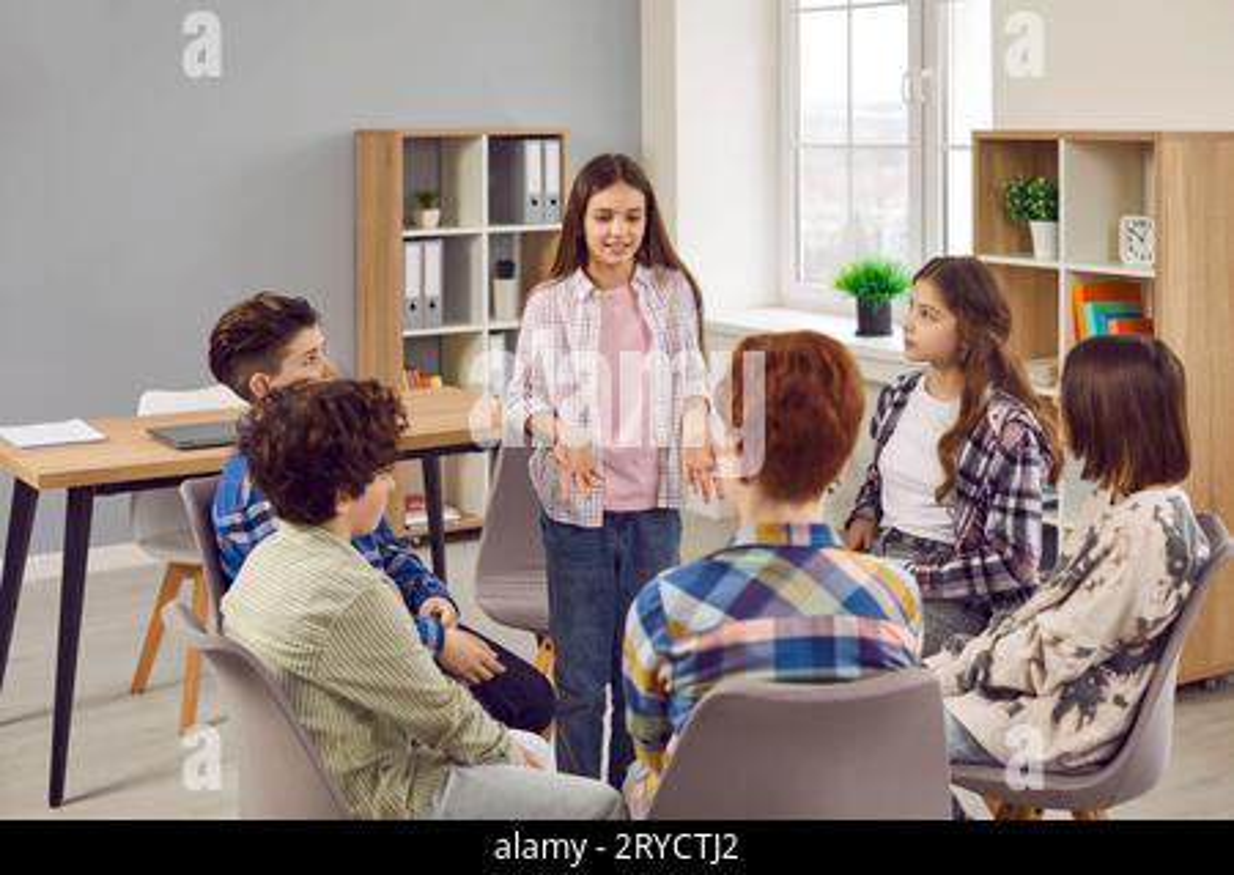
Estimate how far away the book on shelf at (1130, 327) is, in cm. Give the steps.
Edges: (1107, 325), (1153, 326)
True span ≈ 11.0 cm
Span in pixels = √((1153 − 1107)² + (326 − 325)²) = 46 px
Focal length ≈ 1820 px
Distance from the camera = focal length × true span ÷ span in pixels = 1820 × 11.0 ÷ 46 = 435.2 cm
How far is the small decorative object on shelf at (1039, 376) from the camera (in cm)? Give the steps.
Edges: (1042, 357), (1042, 395)
True span ≈ 9.5 cm
Span in pixels = 395 − 357 = 38 px
Distance from the camera = focal length × true span ÷ span in pixels = 1820 × 9.5 ÷ 38 = 455.0 cm
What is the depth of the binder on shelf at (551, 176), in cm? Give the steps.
Edges: (551, 139), (553, 224)
True span ≈ 28.4 cm
Span in pixels = √((553 − 551)² + (224 − 139)²) = 85 px
Distance from the camera = focal length × true span ÷ span in pixels = 1820 × 28.4 ÷ 85 = 608.1 cm
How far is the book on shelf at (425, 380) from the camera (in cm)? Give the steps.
Edges: (402, 377), (443, 383)
True span ≈ 13.5 cm
Span in pixels = √((443 − 402)² + (383 − 377)²) = 41 px
Distance from the camera = focal length × true span ÷ span in pixels = 1820 × 13.5 ÷ 41 = 599.3 cm
